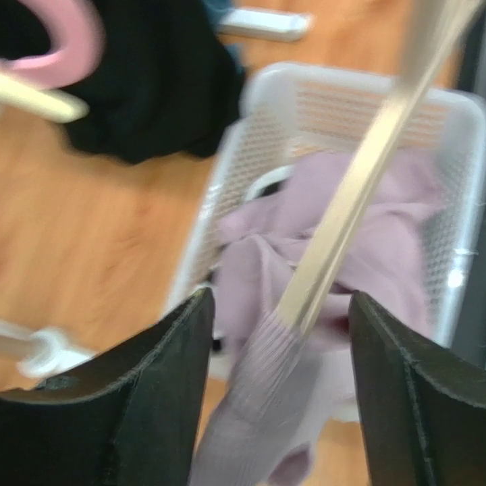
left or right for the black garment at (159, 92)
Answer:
left
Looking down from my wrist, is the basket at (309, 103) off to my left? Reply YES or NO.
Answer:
NO
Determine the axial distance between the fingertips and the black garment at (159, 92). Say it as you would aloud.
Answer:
thirty-three centimetres
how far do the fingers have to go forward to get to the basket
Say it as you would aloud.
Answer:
forty centimetres
